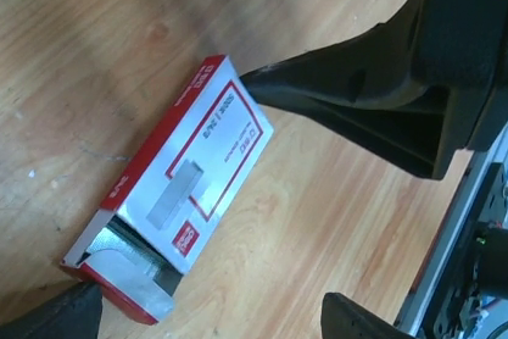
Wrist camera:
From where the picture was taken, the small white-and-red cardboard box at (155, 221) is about 15.1 centimeters away.
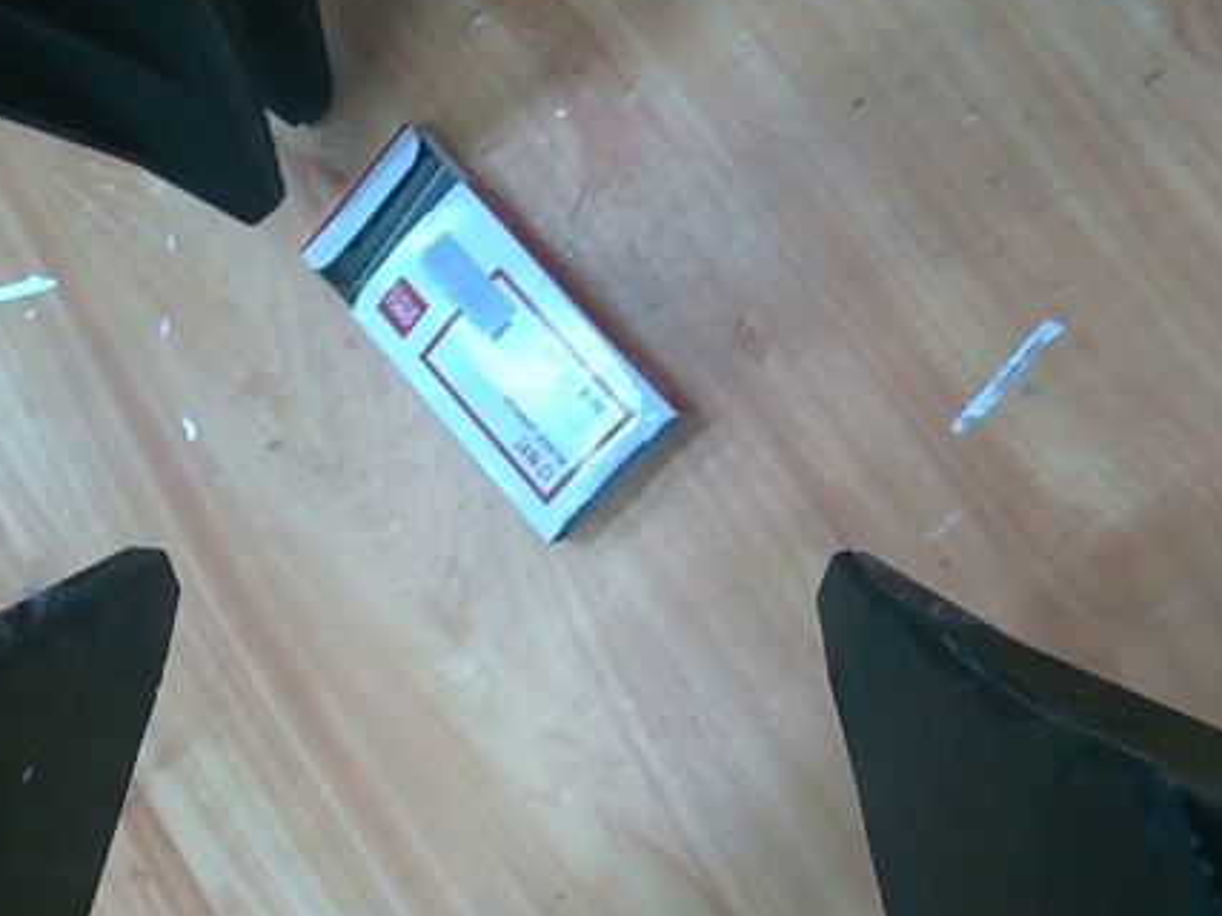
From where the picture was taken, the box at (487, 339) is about 23.1 centimeters away.
